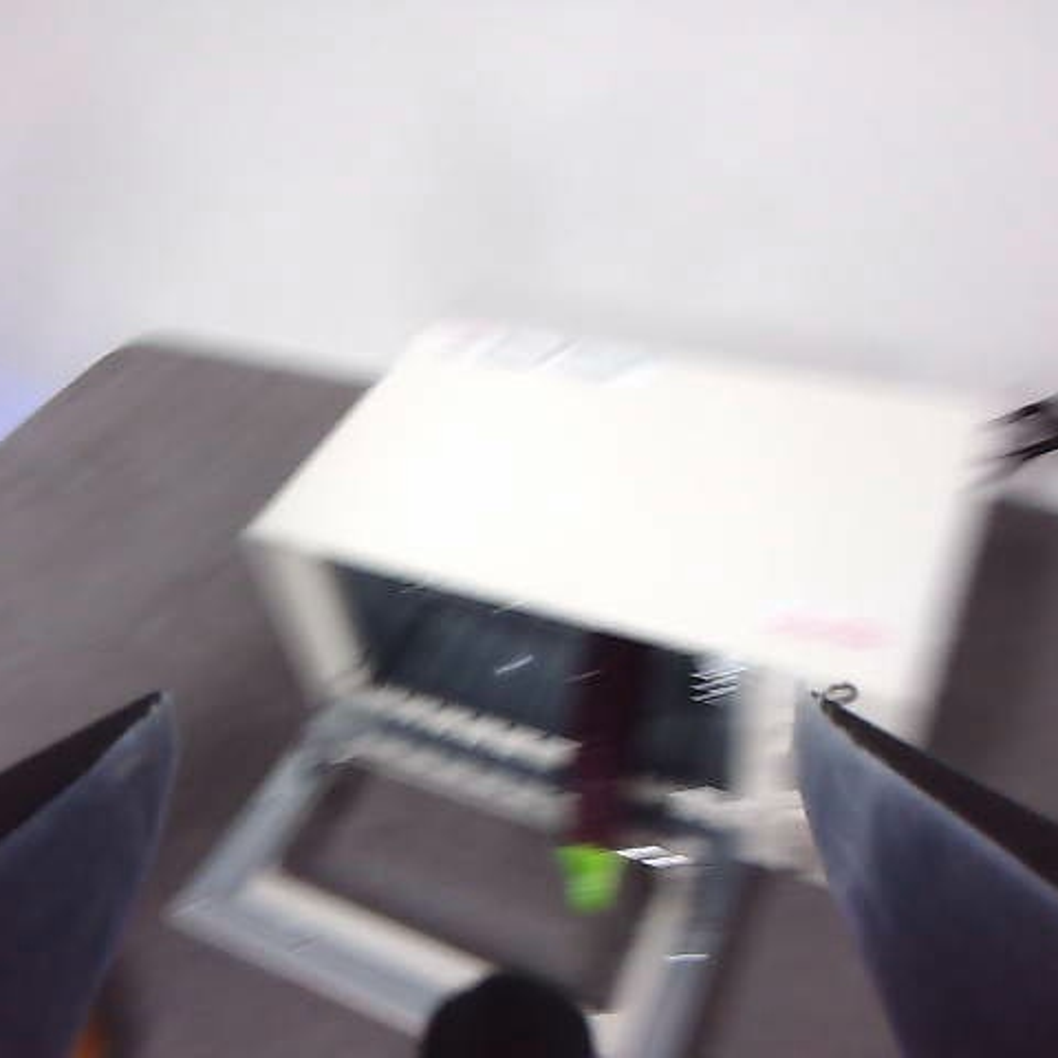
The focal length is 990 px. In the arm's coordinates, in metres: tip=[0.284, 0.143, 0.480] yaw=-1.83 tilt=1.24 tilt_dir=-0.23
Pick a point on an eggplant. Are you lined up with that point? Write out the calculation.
Eggplant: at (602, 761)
Spot straight below the gripper: below the picture
Offset right in the picture ≈ 0.028 m
Offset up in the picture ≈ 0.252 m
Picture right, in the arm's axes = (cos(yaw), sin(yaw)) = (cos(-1.83), sin(-1.83)) = (-0.256, -0.967)
Picture up, in the arm's axes = (-sin(yaw), cos(yaw)) = (0.967, -0.256)
Move = offset right × picture right + offset up × picture up = 0.028 × (-0.256, -0.967) + 0.252 × (0.967, -0.256) = (0.237, -0.092) m
Target = tip + move = (0.284, 0.143) + (0.237, -0.092) = (0.521, 0.051) m
Length of the move = √(0.237² + (-0.092)²) = 0.254 m
Lined up (within 0.02 m)? 0.254 ≥ 0.02, so no
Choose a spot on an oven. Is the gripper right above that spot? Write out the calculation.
Oven: at (653, 497)
Spot straight below the gripper: below the picture
Offset right in the picture ≈ 0.065 m
Offset up in the picture ≈ 0.345 m
Picture right, in the arm's axes = (cos(yaw), sin(yaw)) = (cos(-1.83), sin(-1.83)) = (-0.256, -0.967)
Picture up, in the arm's axes = (-sin(yaw), cos(yaw)) = (0.967, -0.256)
Move = offset right × picture right + offset up × picture up = 0.065 × (-0.256, -0.967) + 0.345 × (0.967, -0.256) = (0.317, -0.151) m
Target = tip + move = (0.284, 0.143) + (0.317, -0.151) = (0.601, -0.008) m
Length of the move = √(0.317² + (-0.151)²) = 0.351 m
Lined up (within 0.02 m)? 0.351 ≥ 0.02, so no
